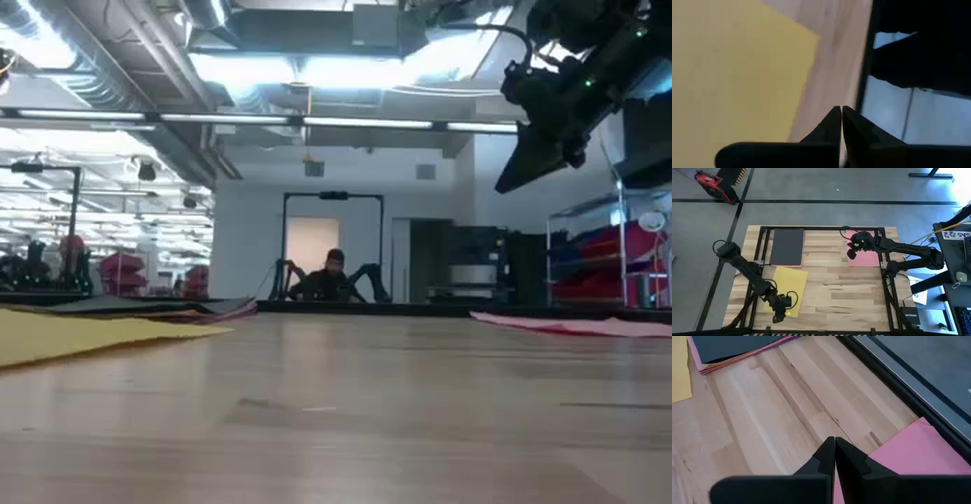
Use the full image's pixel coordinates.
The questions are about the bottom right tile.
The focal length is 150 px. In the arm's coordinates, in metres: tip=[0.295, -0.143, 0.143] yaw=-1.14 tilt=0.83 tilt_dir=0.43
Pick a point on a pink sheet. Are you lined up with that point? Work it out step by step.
Pink sheet: pixel (905, 452)
Going straight down, the gripper lands at: (827, 474)
Gap right in the picture ≈ 0.137 m
Gap up in the picture ≈ 0.036 m
Picture right, in the arm's axes = (cos(yaw), sin(yaw)) = (cos(-1.14), sin(-1.14)) = (0.418, -0.909)
Picture up, in the arm's axes = (-sin(yaw), cos(yaw)) = (0.909, 0.418)
Move = gap right × picture right + gap up × picture up = 0.137 × (0.418, -0.909) + 0.036 × (0.909, 0.418) = (0.090, -0.109) m
Goal = tip + move = (0.295, -0.143) + (0.090, -0.109) = (0.385, -0.252) m
Distance to move = √(0.090² + (-0.109)²) = 0.141 m
Lined up (within 0.02 m)? 0.141 ≥ 0.02, so no
